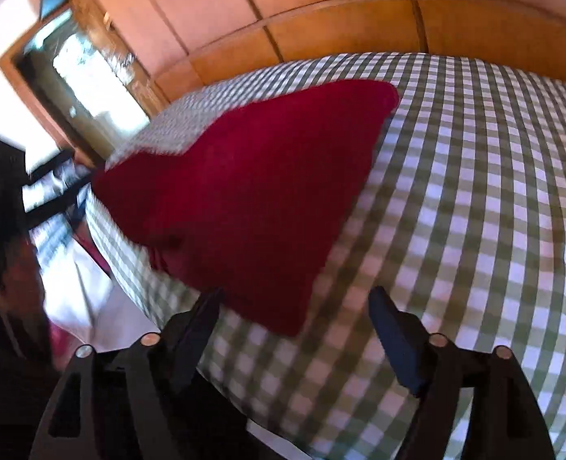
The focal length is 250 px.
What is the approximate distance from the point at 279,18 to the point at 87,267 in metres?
1.711

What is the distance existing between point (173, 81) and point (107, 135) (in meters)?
2.466

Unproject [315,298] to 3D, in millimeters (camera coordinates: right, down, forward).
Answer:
(27, 56, 198)

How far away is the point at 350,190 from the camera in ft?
0.762

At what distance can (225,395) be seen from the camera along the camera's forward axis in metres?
0.183

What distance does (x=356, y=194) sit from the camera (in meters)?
0.236

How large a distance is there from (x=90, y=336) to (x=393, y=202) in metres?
1.925

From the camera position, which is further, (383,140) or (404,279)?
(383,140)

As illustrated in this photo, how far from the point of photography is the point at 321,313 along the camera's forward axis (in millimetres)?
189

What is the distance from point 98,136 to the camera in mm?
2363

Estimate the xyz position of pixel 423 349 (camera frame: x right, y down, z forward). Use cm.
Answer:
(4.7, 4.1, 6.8)

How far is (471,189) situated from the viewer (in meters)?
0.190

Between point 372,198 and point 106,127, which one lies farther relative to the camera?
point 106,127

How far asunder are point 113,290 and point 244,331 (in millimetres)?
1685

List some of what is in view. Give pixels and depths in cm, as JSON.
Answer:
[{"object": "checked sheet", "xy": [476, 199], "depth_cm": 18.2}]

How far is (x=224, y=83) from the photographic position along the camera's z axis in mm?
688

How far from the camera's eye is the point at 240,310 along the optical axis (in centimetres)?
20.9

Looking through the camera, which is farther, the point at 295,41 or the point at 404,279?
the point at 295,41
